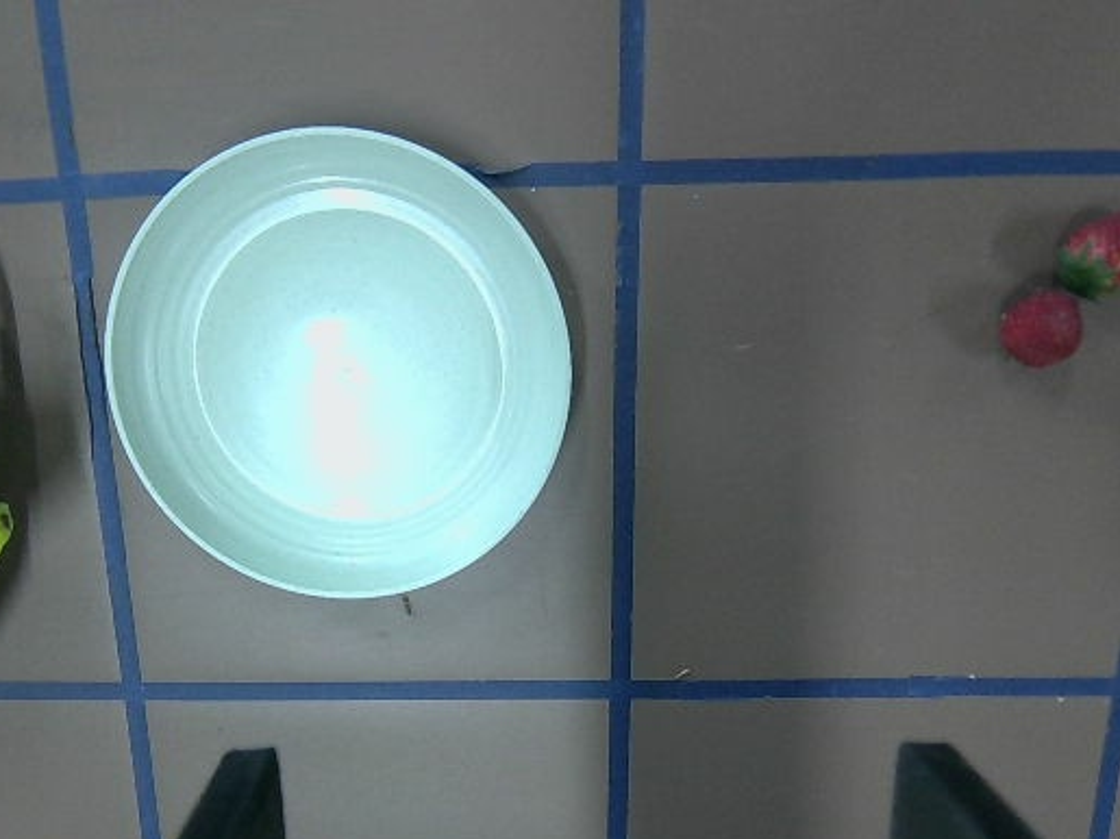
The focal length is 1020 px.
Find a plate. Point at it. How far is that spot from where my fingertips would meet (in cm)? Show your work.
Where the fingertips would meet: at (586, 765), depth ≈ 15.9 cm
Plate: at (338, 374), depth ≈ 44.5 cm
Ahead = object depth − fingertip depth = 44.5 − 15.9 = 28.6 cm
Right of the fingertips ≈ -8.8 cm
Down from the fingertips ≈ -10.2 cm
Straight-line distance = √(ahead² + right² + down²) = √(28.6² + (-8.8)² + (-10.2)²) = 31.6 cm
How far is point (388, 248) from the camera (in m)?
0.429
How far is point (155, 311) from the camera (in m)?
0.430
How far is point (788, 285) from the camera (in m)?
0.436
